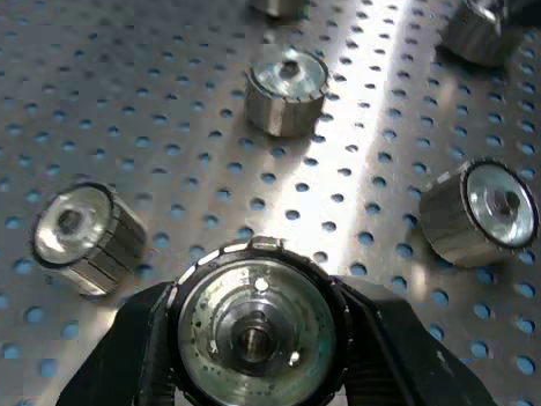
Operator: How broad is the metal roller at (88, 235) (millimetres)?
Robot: Side to side, the width of the metal roller at (88, 235) is about 44 millimeters.
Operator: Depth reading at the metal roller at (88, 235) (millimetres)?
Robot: The metal roller at (88, 235) appears at a camera distance of 175 millimeters.
